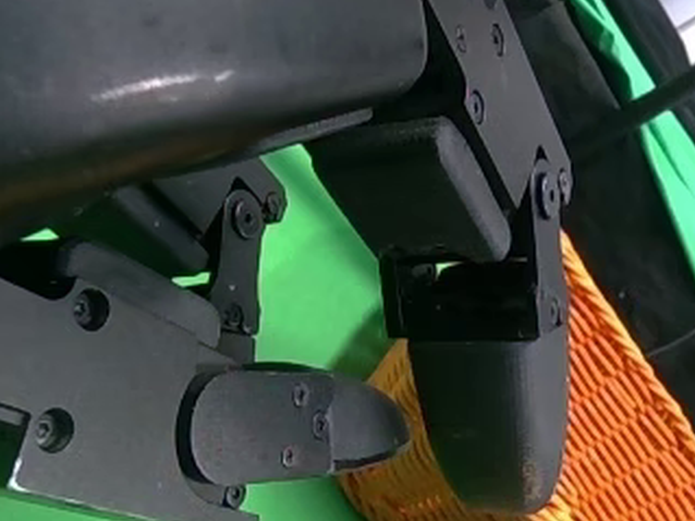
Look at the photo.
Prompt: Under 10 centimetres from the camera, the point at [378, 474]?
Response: no

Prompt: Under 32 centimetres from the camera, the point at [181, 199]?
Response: yes

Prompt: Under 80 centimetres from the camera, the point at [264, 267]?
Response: yes

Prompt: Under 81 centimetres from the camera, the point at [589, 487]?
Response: yes

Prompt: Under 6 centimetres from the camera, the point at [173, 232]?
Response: no

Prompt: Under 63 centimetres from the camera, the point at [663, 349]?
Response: no

